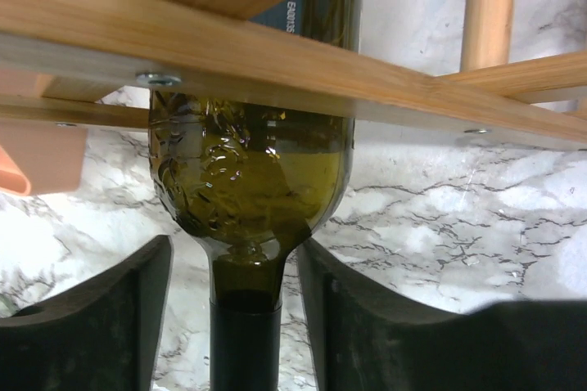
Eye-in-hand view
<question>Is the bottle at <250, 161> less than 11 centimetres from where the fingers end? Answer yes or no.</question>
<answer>yes</answer>
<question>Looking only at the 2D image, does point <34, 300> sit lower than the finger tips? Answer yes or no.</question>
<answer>yes</answer>
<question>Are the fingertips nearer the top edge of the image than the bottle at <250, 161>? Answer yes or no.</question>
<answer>no</answer>
